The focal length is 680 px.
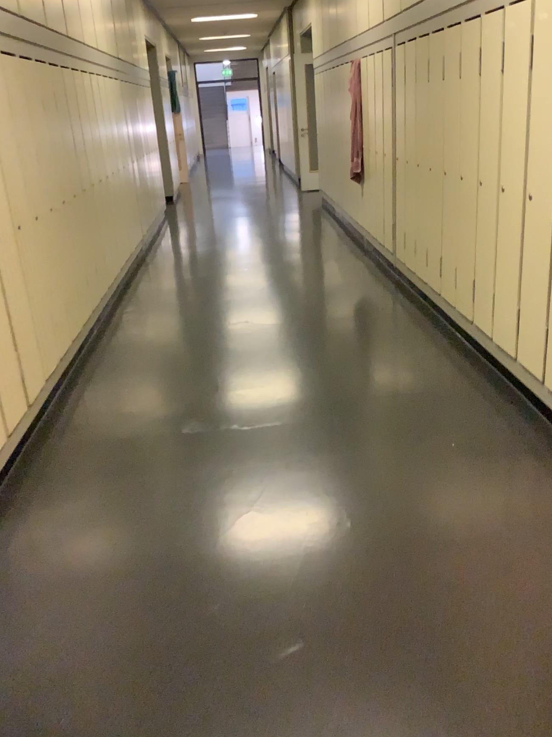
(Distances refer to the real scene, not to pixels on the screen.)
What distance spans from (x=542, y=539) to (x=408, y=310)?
2.57 meters

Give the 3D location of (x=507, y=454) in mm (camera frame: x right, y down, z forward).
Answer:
(963, 355, 2828)

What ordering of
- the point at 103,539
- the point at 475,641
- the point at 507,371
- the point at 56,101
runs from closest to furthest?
the point at 475,641, the point at 103,539, the point at 507,371, the point at 56,101

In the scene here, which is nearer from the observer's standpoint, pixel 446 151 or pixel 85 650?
pixel 85 650

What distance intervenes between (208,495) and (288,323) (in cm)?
209

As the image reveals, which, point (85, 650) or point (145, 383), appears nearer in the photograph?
point (85, 650)

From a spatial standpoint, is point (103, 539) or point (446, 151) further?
point (446, 151)

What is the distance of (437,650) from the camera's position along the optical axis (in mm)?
1879

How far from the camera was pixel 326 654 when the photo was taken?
74.8 inches

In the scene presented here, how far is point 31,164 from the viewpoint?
3516 millimetres

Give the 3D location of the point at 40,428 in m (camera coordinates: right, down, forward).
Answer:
(-1.16, 0.29, 3.38)

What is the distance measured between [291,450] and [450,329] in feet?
5.66

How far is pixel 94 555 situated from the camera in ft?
7.88

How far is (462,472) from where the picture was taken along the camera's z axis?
2717 mm

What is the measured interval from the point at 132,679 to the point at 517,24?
2.89m

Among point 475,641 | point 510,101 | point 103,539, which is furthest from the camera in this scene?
point 510,101

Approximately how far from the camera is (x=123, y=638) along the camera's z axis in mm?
2017

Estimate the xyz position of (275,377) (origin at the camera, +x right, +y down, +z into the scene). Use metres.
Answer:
(0.00, 0.05, 3.79)

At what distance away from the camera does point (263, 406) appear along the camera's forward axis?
3457 millimetres

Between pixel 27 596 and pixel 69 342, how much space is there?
2027mm

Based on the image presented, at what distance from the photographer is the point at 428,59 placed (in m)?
4.13

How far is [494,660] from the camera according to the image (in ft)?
6.00

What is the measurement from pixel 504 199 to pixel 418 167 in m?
1.46
